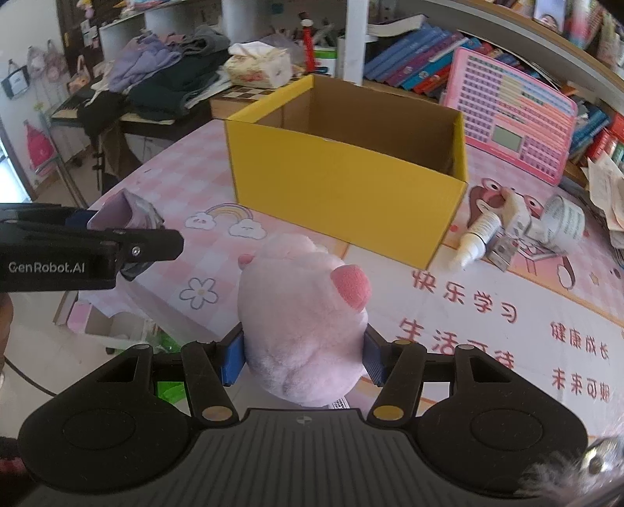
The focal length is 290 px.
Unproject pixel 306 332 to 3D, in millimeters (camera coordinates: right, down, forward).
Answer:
(1, 28, 111)

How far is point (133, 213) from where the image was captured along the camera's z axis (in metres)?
0.147

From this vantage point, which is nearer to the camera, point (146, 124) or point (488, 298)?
point (488, 298)

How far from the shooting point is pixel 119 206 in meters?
0.153

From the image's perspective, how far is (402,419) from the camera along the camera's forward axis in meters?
0.054

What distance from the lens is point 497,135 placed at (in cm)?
48.0

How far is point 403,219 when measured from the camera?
0.263 metres

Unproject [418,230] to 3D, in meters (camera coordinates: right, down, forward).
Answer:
(0.111, -0.028, 0.264)

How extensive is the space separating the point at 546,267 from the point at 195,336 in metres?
0.459

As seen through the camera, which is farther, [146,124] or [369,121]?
[146,124]

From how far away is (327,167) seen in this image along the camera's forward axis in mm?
259

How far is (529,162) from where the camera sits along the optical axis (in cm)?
46.6

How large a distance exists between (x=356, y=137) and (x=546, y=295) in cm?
37.1

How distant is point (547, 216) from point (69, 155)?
9.827 feet

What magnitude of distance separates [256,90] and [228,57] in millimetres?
205

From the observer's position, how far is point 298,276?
118mm

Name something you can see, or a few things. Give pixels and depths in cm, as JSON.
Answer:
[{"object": "pink plush pig", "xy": [304, 320], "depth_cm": 11.1}, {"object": "white bottle", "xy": [477, 237], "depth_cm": 29.0}, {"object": "yellow box", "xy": [343, 183], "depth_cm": 26.5}]

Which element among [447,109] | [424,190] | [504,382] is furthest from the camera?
[447,109]
